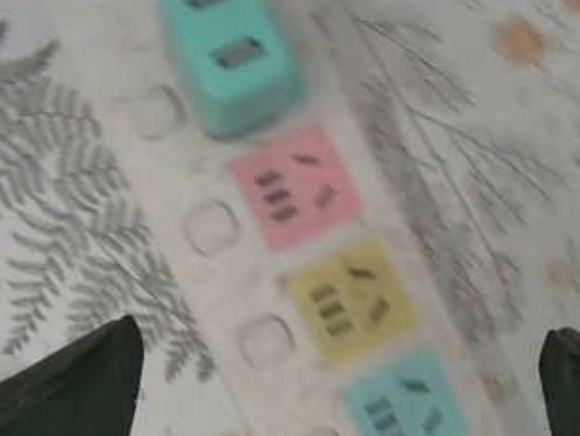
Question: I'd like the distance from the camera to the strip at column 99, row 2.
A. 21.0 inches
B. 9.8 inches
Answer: B

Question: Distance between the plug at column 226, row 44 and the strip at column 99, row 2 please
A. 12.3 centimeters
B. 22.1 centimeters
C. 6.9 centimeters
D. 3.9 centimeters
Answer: C

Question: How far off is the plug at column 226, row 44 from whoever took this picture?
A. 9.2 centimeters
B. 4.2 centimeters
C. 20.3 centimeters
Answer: C

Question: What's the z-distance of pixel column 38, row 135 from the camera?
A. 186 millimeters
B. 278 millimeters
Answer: B

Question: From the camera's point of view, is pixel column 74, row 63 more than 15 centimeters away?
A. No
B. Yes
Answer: B

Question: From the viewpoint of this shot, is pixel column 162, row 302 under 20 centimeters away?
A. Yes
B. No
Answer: B

